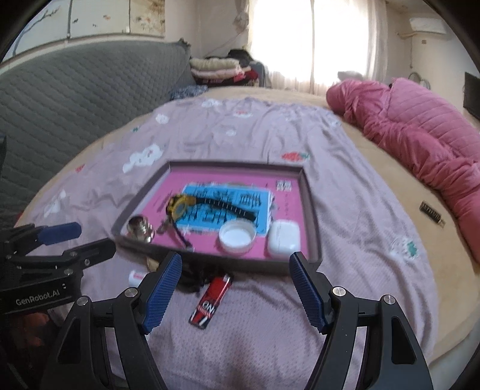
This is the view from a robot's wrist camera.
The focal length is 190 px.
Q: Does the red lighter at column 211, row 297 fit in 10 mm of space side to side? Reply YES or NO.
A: NO.
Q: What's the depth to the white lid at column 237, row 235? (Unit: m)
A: The white lid at column 237, row 235 sits about 0.256 m away.
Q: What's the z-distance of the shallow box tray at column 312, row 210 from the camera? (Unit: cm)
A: The camera is 27.0 cm from the shallow box tray at column 312, row 210.
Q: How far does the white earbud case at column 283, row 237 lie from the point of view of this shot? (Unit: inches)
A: 9.2 in or so.
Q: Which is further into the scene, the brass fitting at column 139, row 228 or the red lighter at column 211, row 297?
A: That's the brass fitting.
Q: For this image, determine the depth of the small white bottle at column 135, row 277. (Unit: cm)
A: Depth: 20.1 cm.
